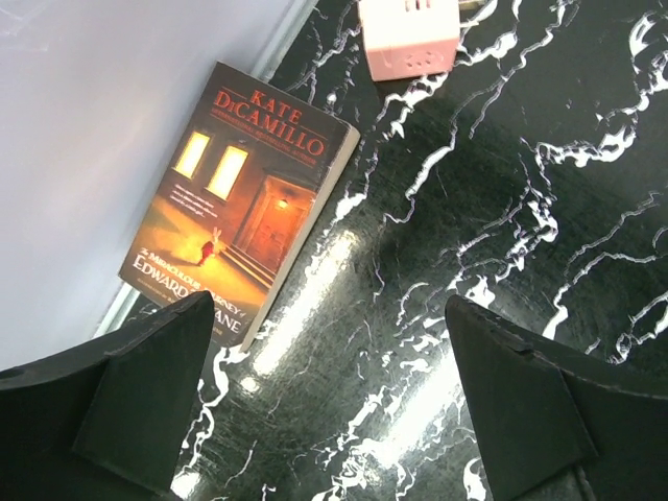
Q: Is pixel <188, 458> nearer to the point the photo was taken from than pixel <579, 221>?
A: no
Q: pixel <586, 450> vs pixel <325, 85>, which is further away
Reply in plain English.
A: Between pixel <586, 450> and pixel <325, 85>, the object deeper in the scene is pixel <325, 85>.
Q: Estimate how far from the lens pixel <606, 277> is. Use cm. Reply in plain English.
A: In this image, the depth of pixel <606, 277> is roughly 29.0 cm.
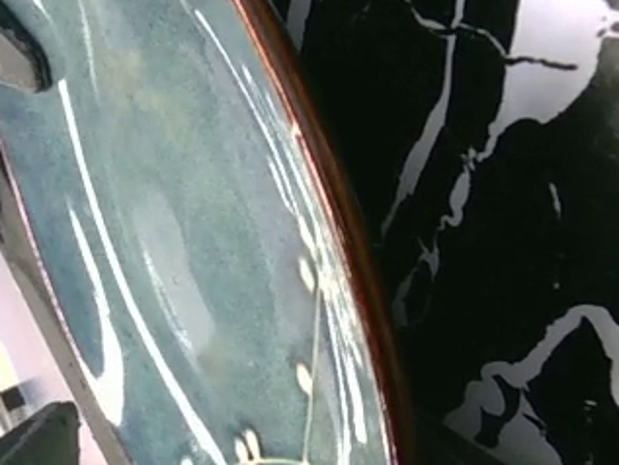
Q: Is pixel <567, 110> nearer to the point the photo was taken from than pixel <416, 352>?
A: yes
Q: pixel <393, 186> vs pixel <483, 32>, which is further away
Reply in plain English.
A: Between pixel <393, 186> and pixel <483, 32>, the object deeper in the scene is pixel <393, 186>.
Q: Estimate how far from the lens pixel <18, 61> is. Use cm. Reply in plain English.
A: In this image, the depth of pixel <18, 61> is roughly 21.8 cm.
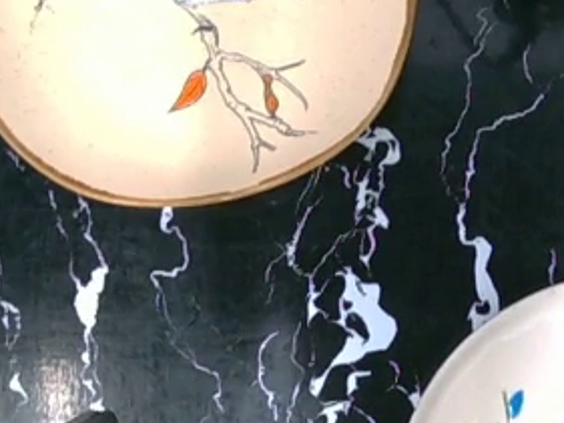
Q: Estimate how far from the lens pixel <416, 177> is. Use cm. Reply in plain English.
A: In this image, the depth of pixel <416, 177> is roughly 35.4 cm.
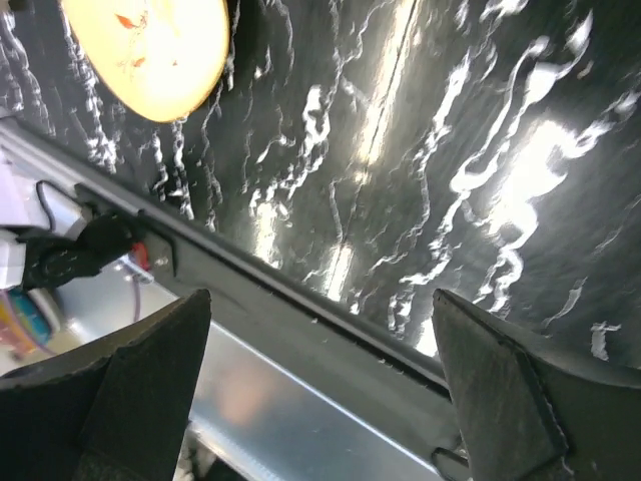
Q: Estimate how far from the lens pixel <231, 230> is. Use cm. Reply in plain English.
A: In this image, the depth of pixel <231, 230> is roughly 44.7 cm.
